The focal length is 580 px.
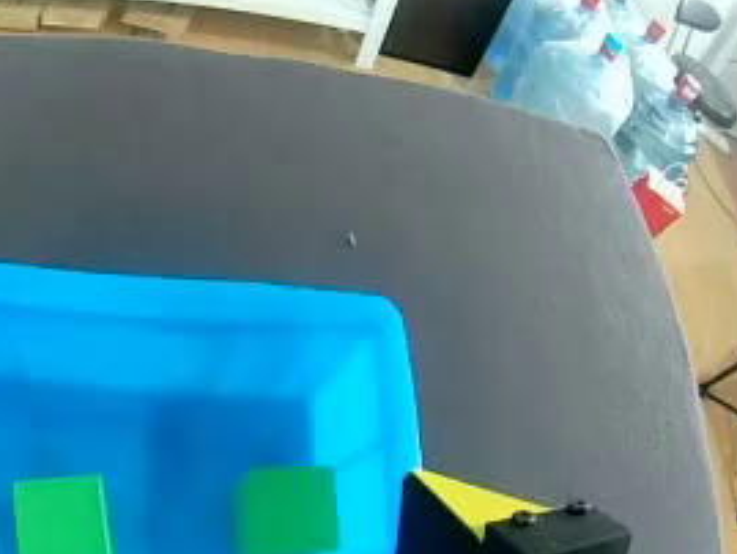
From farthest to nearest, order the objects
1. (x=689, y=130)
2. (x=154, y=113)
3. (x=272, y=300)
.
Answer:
(x=689, y=130) → (x=154, y=113) → (x=272, y=300)

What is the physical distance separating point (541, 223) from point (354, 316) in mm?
197

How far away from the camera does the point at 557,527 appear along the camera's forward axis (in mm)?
88

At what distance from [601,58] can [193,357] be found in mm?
1290

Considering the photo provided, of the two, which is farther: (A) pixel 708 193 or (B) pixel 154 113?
(A) pixel 708 193

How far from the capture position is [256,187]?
0.279 m

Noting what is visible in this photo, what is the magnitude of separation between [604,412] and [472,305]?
0.304 feet

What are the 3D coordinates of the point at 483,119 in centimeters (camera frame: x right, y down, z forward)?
(7.9, -10.2, 37.0)

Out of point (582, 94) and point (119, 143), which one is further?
point (582, 94)

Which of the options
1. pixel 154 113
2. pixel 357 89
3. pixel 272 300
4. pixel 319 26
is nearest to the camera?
pixel 272 300

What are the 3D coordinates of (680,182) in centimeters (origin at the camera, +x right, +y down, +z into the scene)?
(78.2, -22.1, 126.3)

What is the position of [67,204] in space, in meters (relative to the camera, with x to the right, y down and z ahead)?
(-0.137, -0.034, 0.239)

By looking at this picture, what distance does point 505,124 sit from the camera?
1.229 feet

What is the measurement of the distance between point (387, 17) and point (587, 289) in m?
1.266

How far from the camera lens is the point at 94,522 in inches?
5.79

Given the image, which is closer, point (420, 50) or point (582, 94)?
point (582, 94)

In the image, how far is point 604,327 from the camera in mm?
311

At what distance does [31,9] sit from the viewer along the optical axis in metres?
1.212

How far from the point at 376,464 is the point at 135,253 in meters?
0.143

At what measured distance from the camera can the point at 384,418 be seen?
0.166 m

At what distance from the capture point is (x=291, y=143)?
0.991 ft

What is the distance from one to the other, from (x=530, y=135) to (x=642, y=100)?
1041mm

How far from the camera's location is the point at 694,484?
0.282 meters
